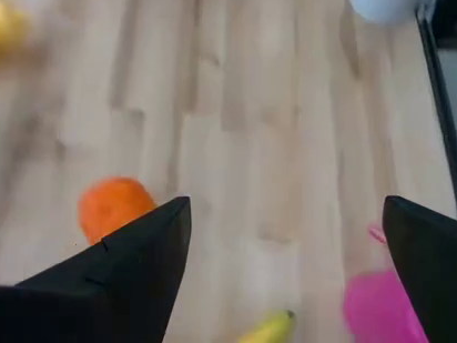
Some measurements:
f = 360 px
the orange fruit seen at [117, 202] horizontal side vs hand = left
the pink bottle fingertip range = 29.0 cm
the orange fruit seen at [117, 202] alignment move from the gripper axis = left by 13.2 cm, down by 9.5 cm
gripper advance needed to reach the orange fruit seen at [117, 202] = 17.7 cm
